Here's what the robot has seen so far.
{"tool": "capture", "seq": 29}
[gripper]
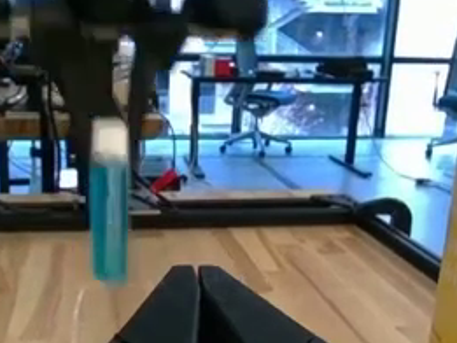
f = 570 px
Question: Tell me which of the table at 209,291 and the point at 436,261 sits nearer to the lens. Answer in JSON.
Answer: {"answer": "table at 209,291"}

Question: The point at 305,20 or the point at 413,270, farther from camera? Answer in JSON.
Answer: {"answer": "point at 305,20"}

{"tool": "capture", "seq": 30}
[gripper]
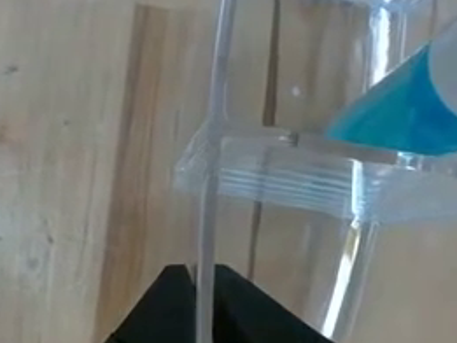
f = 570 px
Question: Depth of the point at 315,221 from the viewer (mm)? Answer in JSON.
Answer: {"answer_mm": 186}

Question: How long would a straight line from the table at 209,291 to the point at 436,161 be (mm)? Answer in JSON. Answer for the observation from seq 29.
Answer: {"answer_mm": 4941}

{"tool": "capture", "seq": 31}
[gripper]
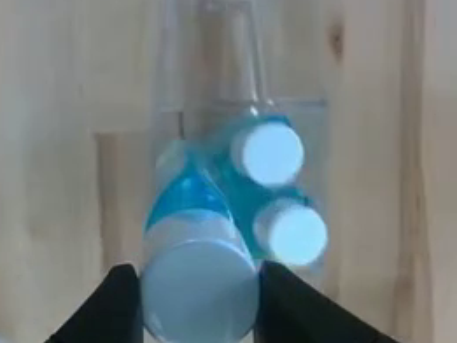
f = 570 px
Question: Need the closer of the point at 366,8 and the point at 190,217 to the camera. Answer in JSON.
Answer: {"answer": "point at 190,217"}

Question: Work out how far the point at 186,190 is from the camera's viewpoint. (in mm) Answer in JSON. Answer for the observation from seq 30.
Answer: {"answer_mm": 179}

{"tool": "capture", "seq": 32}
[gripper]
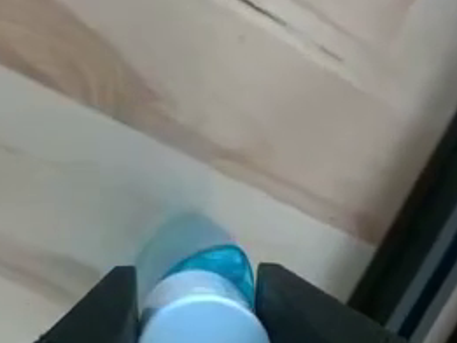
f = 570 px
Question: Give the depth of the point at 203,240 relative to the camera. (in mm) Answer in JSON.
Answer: {"answer_mm": 221}

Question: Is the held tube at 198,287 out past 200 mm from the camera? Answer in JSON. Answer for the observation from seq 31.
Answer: {"answer": false}

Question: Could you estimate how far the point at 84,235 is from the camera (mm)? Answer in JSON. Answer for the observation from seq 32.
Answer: {"answer_mm": 198}

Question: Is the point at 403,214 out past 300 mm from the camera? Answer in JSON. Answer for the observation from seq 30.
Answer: {"answer": false}

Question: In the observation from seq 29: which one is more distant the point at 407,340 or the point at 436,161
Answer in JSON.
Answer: {"answer": "point at 436,161"}

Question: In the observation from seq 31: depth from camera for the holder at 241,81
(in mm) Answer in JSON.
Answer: {"answer_mm": 304}

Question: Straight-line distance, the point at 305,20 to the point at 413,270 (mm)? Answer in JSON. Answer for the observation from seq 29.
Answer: {"answer_mm": 4519}

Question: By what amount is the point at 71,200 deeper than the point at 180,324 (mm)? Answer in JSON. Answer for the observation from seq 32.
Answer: {"answer_mm": 104}

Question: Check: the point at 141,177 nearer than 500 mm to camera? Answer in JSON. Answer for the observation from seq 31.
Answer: {"answer": true}

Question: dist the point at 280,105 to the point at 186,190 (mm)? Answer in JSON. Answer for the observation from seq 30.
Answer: {"answer_mm": 41}

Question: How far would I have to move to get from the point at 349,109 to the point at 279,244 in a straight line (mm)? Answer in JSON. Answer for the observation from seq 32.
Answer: {"answer_mm": 60}

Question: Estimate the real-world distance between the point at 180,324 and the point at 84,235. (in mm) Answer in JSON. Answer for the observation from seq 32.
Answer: {"answer_mm": 118}

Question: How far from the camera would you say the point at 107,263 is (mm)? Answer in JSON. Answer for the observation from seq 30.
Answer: {"answer_mm": 173}

